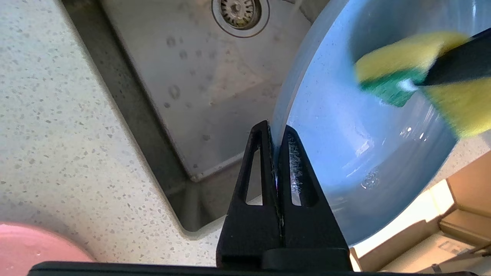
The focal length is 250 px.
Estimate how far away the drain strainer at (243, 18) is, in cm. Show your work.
Actual size ≈ 11.2 cm
Edge pixels: (215, 18), (268, 18)
Size in pixels = 268 - 215 = 53 px
Distance from the camera = focal length · actual size / size in pixels = 250 · 11.2 / 53 = 52.8 cm
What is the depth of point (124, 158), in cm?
25.2
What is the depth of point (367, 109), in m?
0.181
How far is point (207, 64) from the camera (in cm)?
48.3
